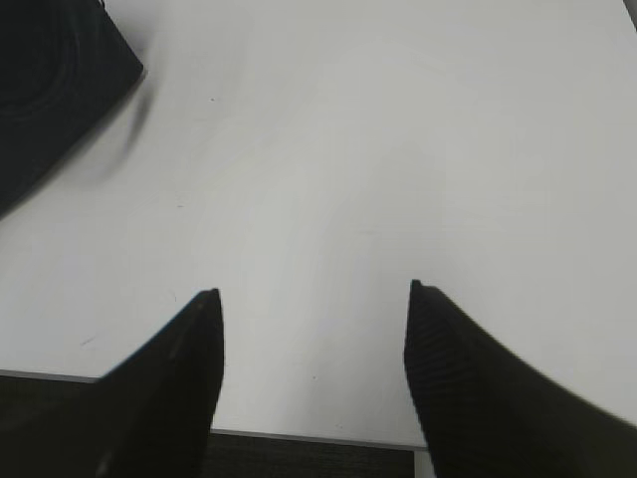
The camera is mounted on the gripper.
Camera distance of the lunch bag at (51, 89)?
37.2 cm
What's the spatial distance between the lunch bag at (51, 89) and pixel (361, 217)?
25.6 cm
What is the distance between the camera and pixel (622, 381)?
31.4 cm
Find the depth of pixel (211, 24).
53.9 cm
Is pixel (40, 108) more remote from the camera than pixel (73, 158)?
no
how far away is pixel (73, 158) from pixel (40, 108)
6.5 cm
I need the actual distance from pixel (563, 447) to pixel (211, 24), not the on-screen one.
55.7 cm
